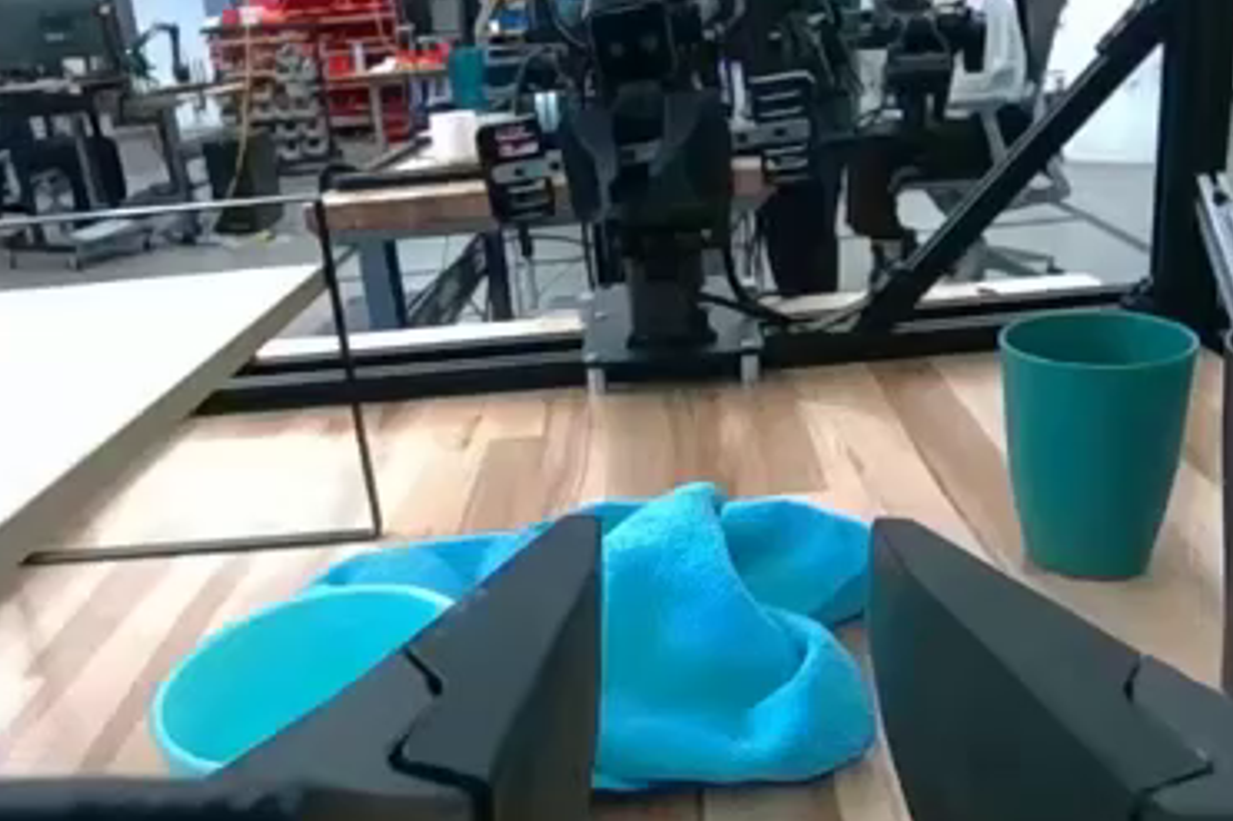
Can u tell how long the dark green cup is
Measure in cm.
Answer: 11.6
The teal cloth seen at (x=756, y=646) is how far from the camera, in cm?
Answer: 37.1
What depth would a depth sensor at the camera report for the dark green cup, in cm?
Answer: 44.3
